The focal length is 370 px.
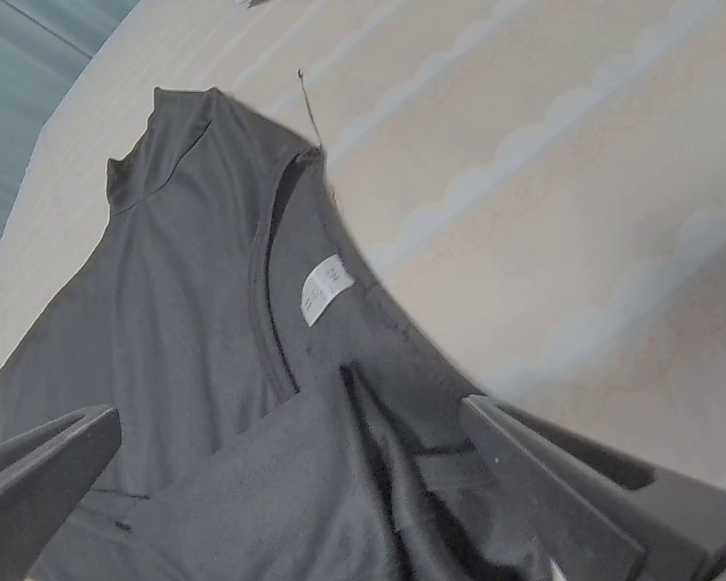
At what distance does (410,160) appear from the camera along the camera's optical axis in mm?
184

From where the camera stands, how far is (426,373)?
0.152 meters

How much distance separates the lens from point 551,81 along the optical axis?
154mm

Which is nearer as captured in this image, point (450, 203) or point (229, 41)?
point (450, 203)

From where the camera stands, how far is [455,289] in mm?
157

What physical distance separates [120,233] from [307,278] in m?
0.244

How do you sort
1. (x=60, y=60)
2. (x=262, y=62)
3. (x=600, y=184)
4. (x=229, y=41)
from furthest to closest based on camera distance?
(x=60, y=60) → (x=229, y=41) → (x=262, y=62) → (x=600, y=184)

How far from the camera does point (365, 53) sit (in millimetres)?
220

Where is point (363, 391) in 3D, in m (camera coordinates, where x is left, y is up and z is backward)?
(-0.001, -0.042, -0.158)

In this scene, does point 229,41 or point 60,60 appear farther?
point 60,60

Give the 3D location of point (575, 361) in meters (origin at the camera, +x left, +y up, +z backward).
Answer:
(-0.075, -0.026, -0.128)

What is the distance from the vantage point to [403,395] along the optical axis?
0.152 meters

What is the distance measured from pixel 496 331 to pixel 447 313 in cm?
2.1

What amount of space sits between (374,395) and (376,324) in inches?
1.20

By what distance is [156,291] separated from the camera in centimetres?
25.8

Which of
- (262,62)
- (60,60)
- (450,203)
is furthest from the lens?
(60,60)

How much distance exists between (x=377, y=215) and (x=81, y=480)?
0.160 meters

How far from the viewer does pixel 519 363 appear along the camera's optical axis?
13.8cm

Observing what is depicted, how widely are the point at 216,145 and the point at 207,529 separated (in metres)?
0.263

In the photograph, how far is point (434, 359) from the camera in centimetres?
15.3

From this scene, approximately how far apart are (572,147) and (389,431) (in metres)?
0.136

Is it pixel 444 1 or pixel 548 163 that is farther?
pixel 444 1

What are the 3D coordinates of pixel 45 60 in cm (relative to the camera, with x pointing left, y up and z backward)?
(131.3, 93.8, -100.9)
